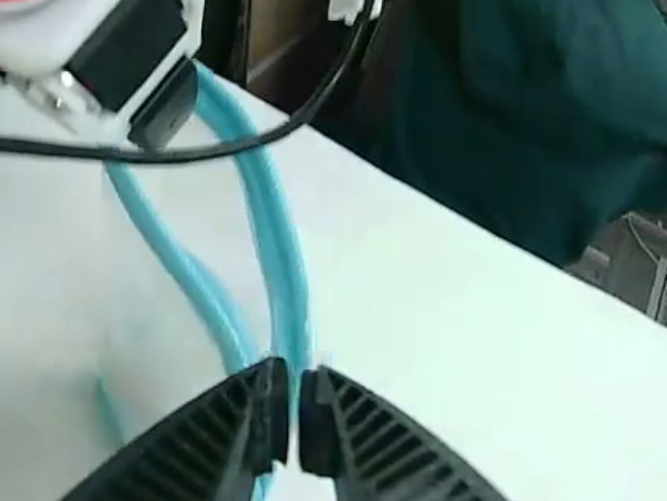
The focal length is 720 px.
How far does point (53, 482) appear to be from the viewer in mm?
341

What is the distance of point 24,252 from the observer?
426 millimetres

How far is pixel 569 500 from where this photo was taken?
42.3cm

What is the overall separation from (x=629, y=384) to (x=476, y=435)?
0.440 feet

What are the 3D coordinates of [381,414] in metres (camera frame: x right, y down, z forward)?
(0.008, 0.027, 0.119)

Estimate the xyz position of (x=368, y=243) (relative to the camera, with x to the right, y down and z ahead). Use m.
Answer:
(0.025, -0.005, 0.515)

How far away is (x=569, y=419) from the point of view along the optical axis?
1.518 feet

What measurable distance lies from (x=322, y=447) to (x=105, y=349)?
0.301 meters

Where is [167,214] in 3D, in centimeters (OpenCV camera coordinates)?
(-11.2, -2.4, 47.9)

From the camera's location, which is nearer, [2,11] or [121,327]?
[2,11]

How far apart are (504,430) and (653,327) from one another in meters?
0.172

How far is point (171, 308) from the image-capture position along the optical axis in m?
0.430

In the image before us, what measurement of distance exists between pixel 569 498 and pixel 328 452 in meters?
0.347

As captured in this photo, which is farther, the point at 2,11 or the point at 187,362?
the point at 187,362

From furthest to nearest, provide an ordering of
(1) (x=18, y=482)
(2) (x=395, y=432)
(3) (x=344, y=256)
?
(3) (x=344, y=256), (1) (x=18, y=482), (2) (x=395, y=432)

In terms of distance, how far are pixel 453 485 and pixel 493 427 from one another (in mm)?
358

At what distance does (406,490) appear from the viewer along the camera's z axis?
99mm

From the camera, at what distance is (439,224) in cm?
55.0

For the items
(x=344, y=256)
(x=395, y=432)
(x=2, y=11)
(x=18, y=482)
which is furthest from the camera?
(x=344, y=256)

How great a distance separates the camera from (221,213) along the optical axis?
0.495m

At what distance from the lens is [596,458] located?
1.471 feet

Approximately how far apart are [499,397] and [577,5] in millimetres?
486
